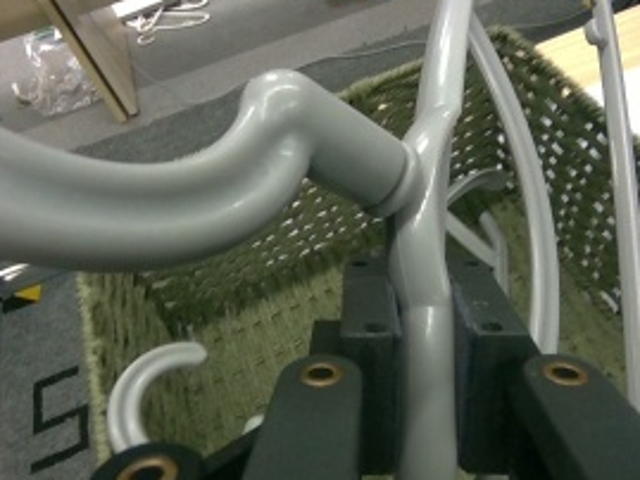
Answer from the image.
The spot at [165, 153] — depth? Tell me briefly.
I'd say 159.8cm.

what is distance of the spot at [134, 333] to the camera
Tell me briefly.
27.2cm from the camera.

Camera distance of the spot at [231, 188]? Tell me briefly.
Close to 6.6cm.

